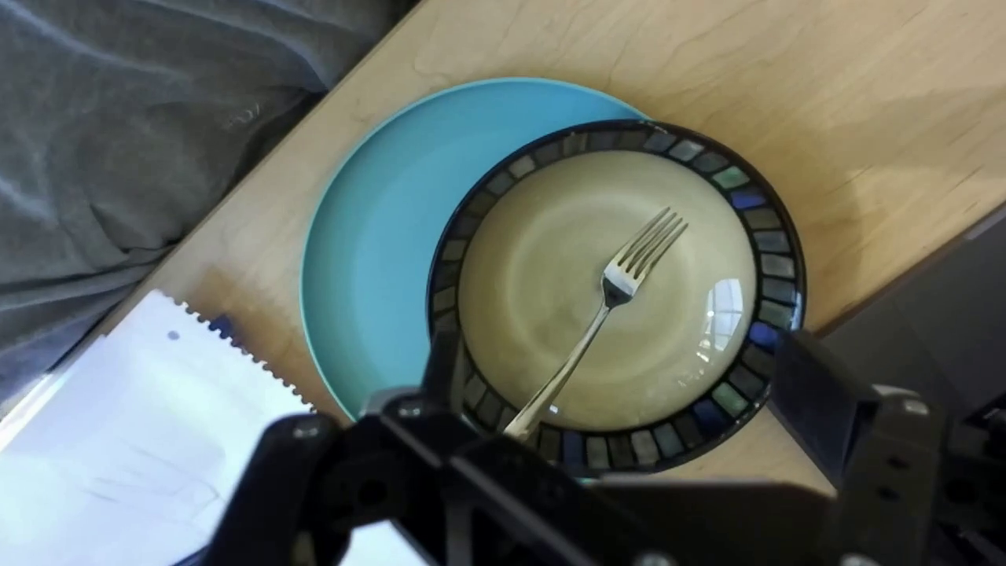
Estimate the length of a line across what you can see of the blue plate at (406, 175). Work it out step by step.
True size: about 21.2 cm
Edge pixels: (311, 353), (544, 79)
Size in pixels = sqrt((544 - 311)^2 + (353 - 79)^2) = 360 px
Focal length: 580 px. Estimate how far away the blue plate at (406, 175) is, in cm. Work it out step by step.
Distance = focal length * true size / size in pixels = 580 * 21.2 / 360 = 34.2 cm
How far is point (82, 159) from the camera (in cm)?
26.8
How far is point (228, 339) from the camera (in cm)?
35.3
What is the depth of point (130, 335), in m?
0.34
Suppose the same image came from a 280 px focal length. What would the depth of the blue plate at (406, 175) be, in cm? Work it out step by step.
Distance = focal length * true size / size in pixels = 280 * 21.2 / 360 = 16.5 cm
